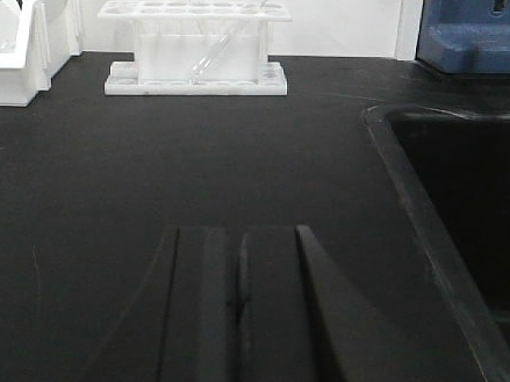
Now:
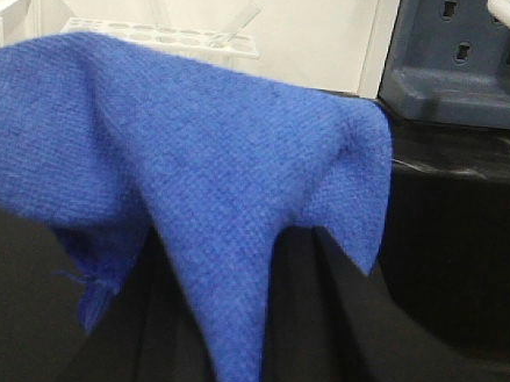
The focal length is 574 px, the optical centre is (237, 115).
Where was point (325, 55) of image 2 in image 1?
[359, 21]
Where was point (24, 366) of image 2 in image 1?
[93, 296]
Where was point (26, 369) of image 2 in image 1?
[95, 299]
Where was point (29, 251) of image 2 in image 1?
[88, 204]
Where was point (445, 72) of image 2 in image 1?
[482, 25]
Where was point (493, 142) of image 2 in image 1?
out of view
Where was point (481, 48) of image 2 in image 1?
out of view
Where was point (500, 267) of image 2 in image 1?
out of view
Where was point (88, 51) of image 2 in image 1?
moved
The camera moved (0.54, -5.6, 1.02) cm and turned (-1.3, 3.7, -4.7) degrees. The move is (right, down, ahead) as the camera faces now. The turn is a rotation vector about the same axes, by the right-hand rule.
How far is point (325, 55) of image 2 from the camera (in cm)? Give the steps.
Same point in image 1: (359, 21)
Lens distortion: small
Corrected for the turn = (359, 21) rotated by (1.3, -3.7, 4.7) degrees = (329, 18)
Disparity in y = 18 - 55 = -37 px
Pixels from centre = 18 - 115 = -97 px
Depth = (focal length * move down - pixels from centre * move ahead) / disparity = (574 * (-5.6) - (-97) * 1.02) / (-37) = (-3214.4 - (-98.94)) / (-37) = -3115.46 / (-37) = 84.2 cm
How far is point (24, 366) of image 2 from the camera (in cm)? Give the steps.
Same point in image 1: (93, 296)
Lens distortion: small
Corrected for the turn = (93, 296) rotated by (1.3, -3.7, 4.7) degrees = (40, 271)
Disparity in y = 271 - 366 = -95 px
Pixels from centre = 271 - 115 = 156 px
Depth = (focal length * move down - pixels from centre * move ahead) / disparity = (574 * (-5.6) - 156 * 1.02) / (-95) = (-3214.4 - 159.12) / (-95) = -3373.52 / (-95) = 35.5 cm
